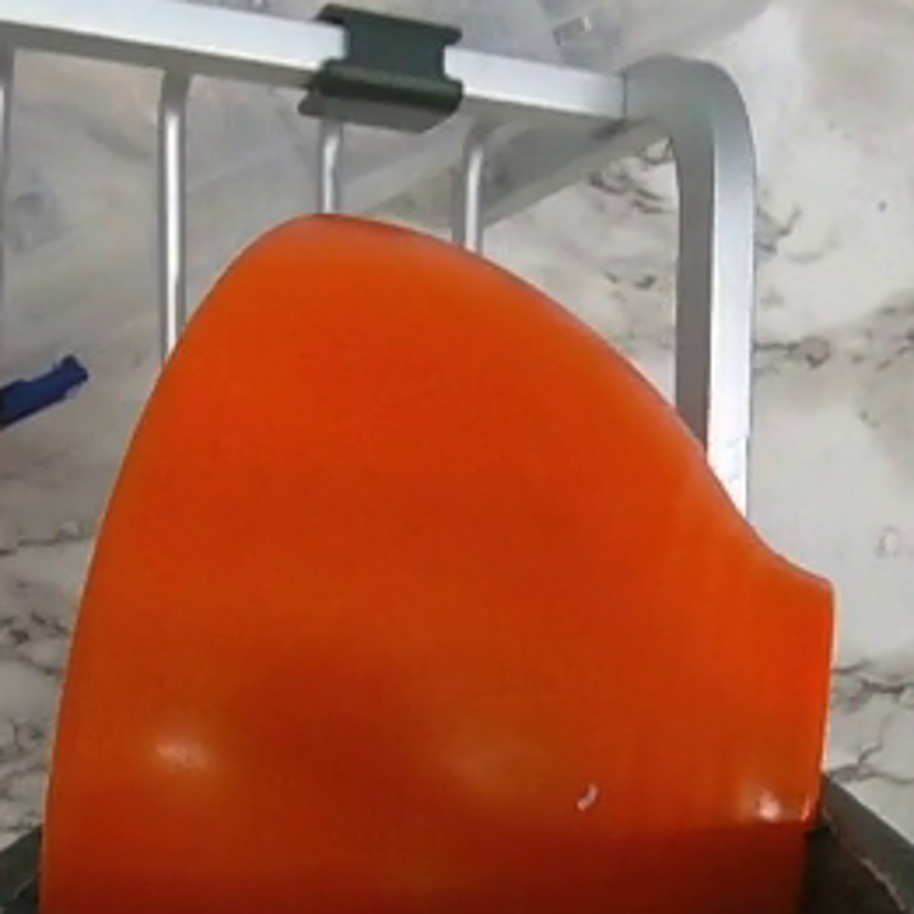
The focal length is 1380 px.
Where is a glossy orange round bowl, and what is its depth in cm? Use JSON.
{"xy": [439, 737], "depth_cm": 10.4}
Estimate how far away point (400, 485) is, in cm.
10.7
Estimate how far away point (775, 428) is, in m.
0.307
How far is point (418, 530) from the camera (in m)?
0.107
